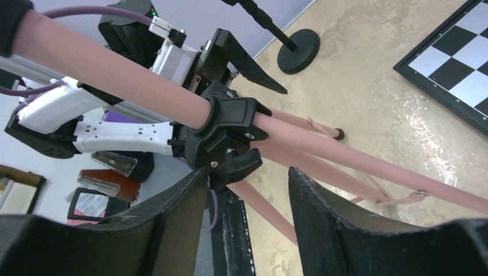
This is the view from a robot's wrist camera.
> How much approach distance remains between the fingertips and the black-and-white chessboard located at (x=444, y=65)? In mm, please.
216
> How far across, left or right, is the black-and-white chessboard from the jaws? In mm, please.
right: 264
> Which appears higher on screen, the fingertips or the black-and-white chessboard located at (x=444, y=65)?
the black-and-white chessboard located at (x=444, y=65)
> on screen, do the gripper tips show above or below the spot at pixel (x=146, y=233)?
above
